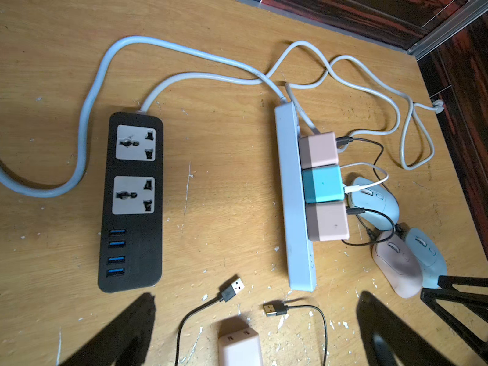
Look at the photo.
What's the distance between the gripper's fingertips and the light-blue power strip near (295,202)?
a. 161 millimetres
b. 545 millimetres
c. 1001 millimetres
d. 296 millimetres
a
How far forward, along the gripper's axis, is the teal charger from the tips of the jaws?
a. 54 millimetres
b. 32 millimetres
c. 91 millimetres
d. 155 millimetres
d
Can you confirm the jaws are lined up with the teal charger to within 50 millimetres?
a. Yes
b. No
b
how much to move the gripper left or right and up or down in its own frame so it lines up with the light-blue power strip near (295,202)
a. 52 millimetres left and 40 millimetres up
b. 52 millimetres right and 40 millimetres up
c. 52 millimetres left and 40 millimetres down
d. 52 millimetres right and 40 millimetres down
d
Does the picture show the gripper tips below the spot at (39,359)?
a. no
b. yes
a
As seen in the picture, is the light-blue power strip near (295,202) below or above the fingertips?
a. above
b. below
a
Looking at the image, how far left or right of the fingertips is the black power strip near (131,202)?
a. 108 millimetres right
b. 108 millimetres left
b
